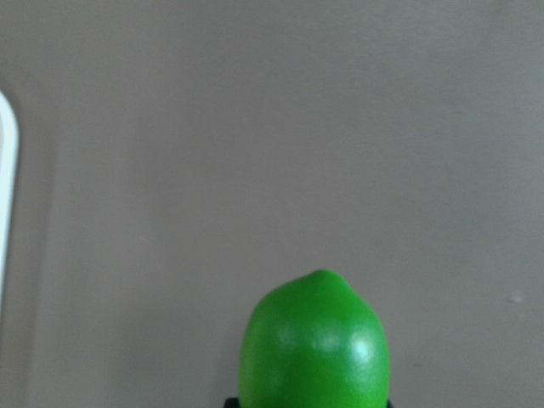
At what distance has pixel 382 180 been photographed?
0.676ft

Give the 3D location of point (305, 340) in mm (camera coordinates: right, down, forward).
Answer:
(10, 44, 124)

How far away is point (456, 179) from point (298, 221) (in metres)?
0.084

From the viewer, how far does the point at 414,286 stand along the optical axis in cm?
20.9

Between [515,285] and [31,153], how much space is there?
27.1 centimetres

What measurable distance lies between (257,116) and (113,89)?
0.264 ft

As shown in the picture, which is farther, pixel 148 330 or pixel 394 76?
pixel 148 330

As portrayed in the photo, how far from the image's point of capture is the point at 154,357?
224 mm

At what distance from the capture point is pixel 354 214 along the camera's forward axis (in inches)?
8.21

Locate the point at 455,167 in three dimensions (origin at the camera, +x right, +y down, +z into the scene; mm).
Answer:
(94, -18, 202)

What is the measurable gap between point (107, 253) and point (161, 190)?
48 millimetres

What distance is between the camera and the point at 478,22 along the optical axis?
0.643 ft

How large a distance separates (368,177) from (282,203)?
1.86 inches

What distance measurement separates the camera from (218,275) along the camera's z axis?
21.7 cm

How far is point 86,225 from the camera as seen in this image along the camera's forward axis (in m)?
0.220

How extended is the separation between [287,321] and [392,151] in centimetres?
11.5

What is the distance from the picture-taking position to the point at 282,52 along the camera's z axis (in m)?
0.205

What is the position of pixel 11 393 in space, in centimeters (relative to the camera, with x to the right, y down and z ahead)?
(-15.6, 11.4, 23.3)

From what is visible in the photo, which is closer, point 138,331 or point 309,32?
point 309,32

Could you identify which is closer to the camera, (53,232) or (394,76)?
(394,76)

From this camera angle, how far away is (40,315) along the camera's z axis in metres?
0.227
